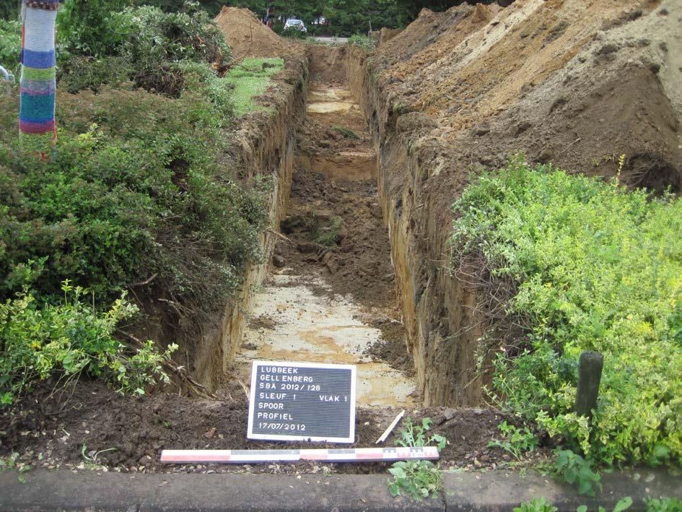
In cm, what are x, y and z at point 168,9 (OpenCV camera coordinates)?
(-869, -1243, 3325)

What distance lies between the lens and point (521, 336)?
152 inches

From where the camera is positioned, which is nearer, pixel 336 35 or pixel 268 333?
pixel 268 333

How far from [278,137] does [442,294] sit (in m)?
6.43

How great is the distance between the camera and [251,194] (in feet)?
23.1

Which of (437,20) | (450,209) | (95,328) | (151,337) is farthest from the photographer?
(437,20)

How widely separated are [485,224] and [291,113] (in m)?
9.85

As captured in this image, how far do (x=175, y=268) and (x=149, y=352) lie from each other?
1.16 metres

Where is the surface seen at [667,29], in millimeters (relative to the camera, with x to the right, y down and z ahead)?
(3675, -2539, 7422)

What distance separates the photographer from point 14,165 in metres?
4.50

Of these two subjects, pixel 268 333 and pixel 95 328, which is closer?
pixel 95 328

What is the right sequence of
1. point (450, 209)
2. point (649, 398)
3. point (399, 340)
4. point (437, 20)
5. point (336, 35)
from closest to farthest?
point (649, 398) → point (450, 209) → point (399, 340) → point (437, 20) → point (336, 35)

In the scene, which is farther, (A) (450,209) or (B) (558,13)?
(B) (558,13)

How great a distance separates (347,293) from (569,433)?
20.5ft

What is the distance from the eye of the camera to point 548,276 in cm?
409

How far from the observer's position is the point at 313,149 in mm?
14805

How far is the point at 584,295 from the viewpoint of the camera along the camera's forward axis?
3.71 meters

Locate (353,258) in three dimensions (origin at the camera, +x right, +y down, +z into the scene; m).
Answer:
(0.19, 0.04, 10.23)

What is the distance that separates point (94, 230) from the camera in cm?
416

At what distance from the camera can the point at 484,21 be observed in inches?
648

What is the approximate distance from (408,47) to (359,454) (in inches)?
699

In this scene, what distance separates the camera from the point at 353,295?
915cm

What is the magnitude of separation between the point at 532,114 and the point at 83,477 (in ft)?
20.8
